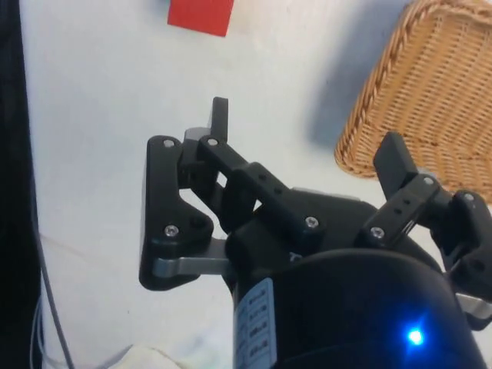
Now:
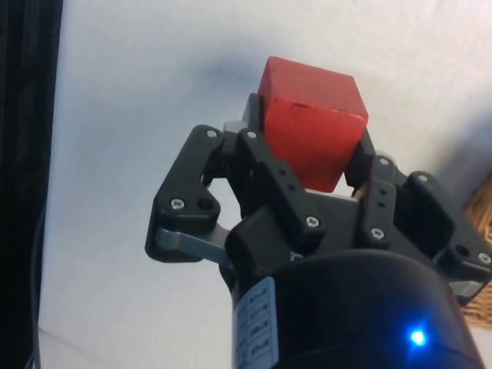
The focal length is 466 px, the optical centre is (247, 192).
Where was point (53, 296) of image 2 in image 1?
[47, 203]
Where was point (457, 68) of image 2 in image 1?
out of view
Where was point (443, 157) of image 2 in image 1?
[344, 42]
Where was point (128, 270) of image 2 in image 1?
[106, 172]
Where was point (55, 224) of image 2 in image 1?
[38, 135]
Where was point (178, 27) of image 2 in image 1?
out of view
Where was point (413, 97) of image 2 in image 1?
out of view
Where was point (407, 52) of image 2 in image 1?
out of view
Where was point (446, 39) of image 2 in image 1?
out of view
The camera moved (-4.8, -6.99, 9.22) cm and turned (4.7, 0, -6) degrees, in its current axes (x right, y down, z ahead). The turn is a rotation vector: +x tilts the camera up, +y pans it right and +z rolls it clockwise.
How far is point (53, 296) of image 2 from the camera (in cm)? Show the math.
Same point in image 1: (47, 203)
Lens distortion: small
Without the rotation = (47, 203) rotated by (-4.7, 0, 6) degrees = (44, 220)
Shift in y = 220 - 296 = -76 px
Pixels from centre = 220 - 192 = 28 px
Depth = (focal length * move down - pixels from centre * move ahead) / shift = (466 * (-6.99) - 28 * 9.22) / (-76) = (-3257.34 - 258.16) / (-76) = -3515.5 / (-76) = 46.3 cm
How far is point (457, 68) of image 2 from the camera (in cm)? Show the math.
Same point in image 1: out of view, so can't triangulate
Depth by eye ~ 32.6 cm
